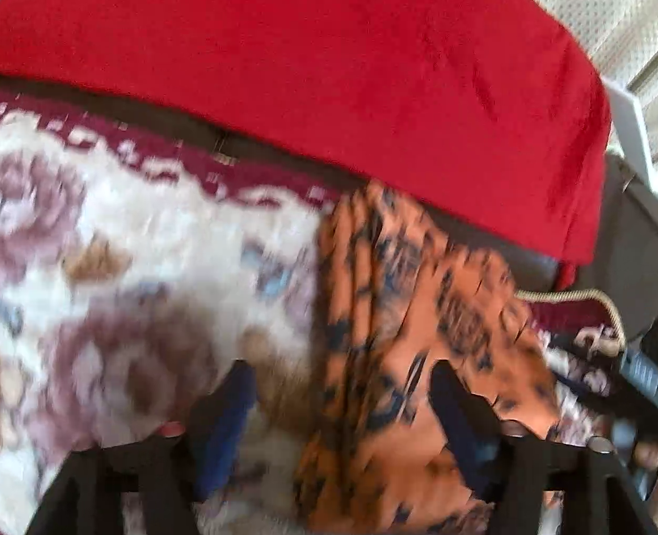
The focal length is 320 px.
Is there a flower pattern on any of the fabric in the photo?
Yes, some of the fabric has a flower pattern.
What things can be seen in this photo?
A red cloth, an orange patterned cloth, a pale floral cover on a dark surface, and dark gripper fingers are in view.
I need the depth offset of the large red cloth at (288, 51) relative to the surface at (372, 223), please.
around 8.3 centimetres
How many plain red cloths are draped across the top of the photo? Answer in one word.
One
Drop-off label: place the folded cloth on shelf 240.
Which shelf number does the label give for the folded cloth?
Shelf 240
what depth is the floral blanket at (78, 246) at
around 17.9 centimetres
